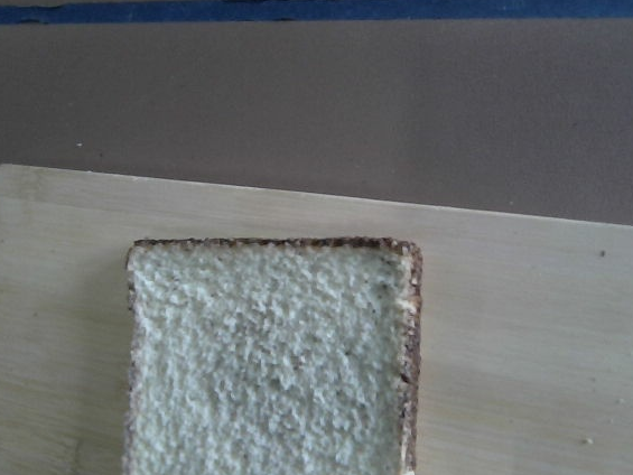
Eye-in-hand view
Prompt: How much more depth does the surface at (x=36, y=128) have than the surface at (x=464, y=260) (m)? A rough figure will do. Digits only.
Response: 0.07

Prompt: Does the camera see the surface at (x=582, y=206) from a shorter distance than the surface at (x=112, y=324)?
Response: yes

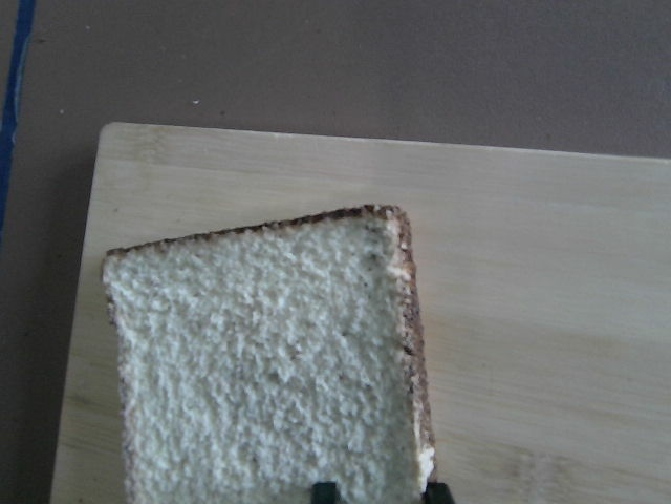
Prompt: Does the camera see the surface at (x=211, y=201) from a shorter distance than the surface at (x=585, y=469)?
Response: no

